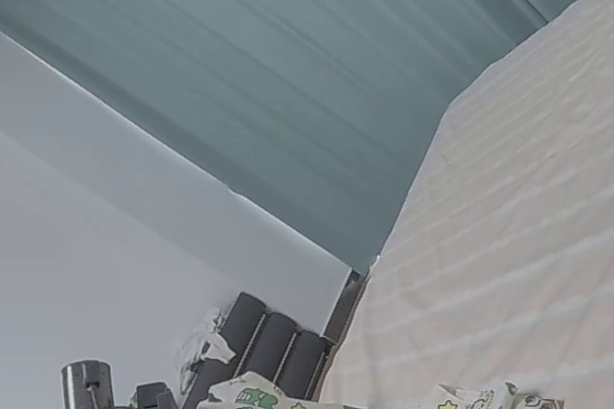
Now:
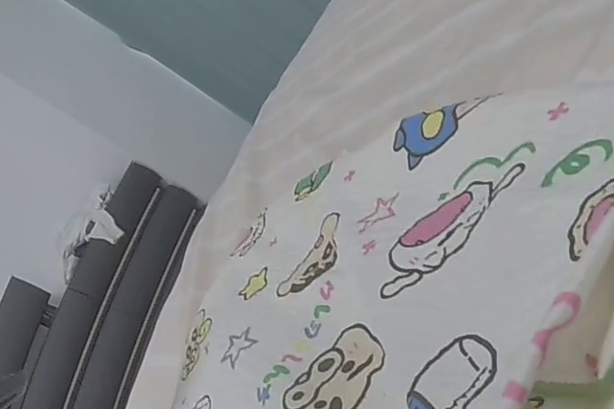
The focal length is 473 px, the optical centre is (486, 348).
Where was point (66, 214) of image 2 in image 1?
[184, 335]
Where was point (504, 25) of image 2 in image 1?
[531, 301]
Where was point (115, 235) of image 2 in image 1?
[227, 356]
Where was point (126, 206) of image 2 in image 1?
[237, 331]
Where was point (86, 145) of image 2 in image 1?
[200, 277]
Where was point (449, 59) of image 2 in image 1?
[500, 317]
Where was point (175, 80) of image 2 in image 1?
[275, 220]
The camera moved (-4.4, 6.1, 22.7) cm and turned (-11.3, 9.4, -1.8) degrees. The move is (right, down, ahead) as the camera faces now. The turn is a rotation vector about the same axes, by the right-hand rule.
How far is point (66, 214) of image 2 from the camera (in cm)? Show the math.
Same point in image 1: (184, 335)
Lens distortion: too large to triangulate
Depth ≈ 146.9 cm
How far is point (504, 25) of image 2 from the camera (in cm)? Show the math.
Same point in image 1: (531, 301)
Lens distortion: too large to triangulate
Depth ≈ 27.8 cm
